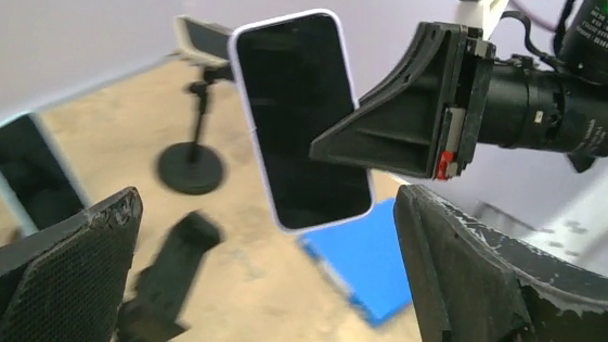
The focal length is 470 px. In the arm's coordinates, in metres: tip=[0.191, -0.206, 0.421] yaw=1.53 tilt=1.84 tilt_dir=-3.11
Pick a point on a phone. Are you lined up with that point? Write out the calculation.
Phone: pixel (286, 50)
Where the gripper would land if lowered straight down: below the image
Error right in the image ≈ 0.003 m
Error up in the image ≈ 0.172 m
Image right, in the arm's axes = (cos(yaw), sin(yaw)) = (cos(1.53), sin(1.53)) = (0.041, 0.999)
Image up, in the arm's axes = (-sin(yaw), cos(yaw)) = (-0.999, 0.041)
Move = error right * image right + error up * image up = 0.003 * (0.041, 0.999) + 0.172 * (-0.999, 0.041) = (-0.172, 0.010) m
Goal = tip + move = (0.191, -0.206) + (-0.172, 0.010) = (0.019, -0.196) m
Distance to move = sqrt((-0.172)^2 + 0.010^2) = 0.172 m
Lined up (within 0.02 m)? 0.172 >= 0.02, so no
